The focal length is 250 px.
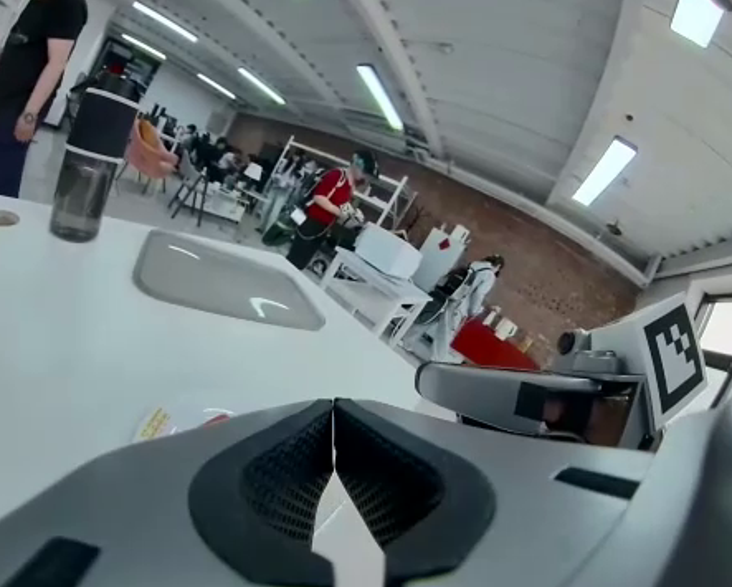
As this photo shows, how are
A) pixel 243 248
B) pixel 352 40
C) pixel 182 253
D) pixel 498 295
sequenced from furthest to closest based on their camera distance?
pixel 498 295, pixel 352 40, pixel 243 248, pixel 182 253

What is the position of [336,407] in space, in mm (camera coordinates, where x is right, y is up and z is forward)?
(-12, -50, 104)

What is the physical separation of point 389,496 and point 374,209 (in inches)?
167.09

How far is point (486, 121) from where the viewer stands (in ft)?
8.378

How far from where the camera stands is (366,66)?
2.073m

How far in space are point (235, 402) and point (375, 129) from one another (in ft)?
15.671

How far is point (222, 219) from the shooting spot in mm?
3290

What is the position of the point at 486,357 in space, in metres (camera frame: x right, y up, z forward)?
(1.584, -0.852, 3.156)

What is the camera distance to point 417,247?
4018mm

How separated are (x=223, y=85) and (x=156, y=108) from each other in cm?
155.5

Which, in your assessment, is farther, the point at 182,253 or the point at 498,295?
the point at 498,295

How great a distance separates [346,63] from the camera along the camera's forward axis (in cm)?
268.6

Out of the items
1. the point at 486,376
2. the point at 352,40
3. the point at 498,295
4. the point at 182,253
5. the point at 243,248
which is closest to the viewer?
the point at 486,376

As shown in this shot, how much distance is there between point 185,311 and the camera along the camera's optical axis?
11.72 inches

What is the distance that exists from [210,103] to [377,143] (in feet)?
12.737

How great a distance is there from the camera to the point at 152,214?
210.3 cm

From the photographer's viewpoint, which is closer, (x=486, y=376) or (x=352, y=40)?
(x=486, y=376)

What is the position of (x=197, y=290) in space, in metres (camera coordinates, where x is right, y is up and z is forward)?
(-0.271, 0.002, 0.351)

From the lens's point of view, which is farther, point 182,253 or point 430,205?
point 430,205

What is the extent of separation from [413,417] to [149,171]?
3.925 meters

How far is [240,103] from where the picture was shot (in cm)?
442.9

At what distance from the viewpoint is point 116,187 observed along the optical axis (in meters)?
2.004

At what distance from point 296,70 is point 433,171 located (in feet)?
9.553
